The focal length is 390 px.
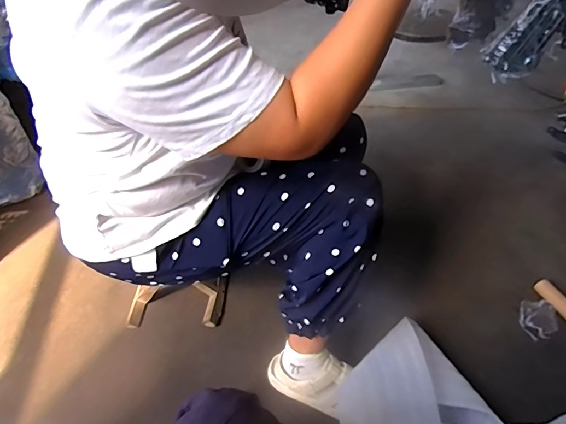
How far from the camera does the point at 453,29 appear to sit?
74.0 cm

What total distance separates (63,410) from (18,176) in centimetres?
78.3

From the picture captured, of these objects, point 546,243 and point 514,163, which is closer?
point 546,243

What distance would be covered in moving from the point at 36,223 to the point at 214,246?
2.917ft

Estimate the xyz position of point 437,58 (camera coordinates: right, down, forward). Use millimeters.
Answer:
(725, -727, 1925)

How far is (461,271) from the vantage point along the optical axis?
1.044 m

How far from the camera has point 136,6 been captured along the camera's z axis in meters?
0.363

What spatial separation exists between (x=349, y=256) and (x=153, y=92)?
0.399 m

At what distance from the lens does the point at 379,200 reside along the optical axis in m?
0.655

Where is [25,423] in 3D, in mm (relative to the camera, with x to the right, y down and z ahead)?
(-554, 456, 806)

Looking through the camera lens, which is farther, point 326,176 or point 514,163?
point 514,163

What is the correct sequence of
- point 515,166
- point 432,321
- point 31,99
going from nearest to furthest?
point 31,99
point 432,321
point 515,166

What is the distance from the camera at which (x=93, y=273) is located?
3.475ft

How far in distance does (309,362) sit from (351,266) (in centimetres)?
25.1

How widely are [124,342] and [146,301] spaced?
0.363 ft

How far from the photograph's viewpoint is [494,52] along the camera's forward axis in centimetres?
62.9

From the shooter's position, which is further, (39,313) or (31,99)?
(39,313)

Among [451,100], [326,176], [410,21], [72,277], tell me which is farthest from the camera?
[410,21]

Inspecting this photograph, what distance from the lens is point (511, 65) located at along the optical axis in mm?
638

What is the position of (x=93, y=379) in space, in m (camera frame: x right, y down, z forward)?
(-0.440, 0.390, 0.883)

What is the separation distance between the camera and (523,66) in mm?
638

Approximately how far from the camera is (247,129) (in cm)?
45.0

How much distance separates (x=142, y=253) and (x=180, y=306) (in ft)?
1.324
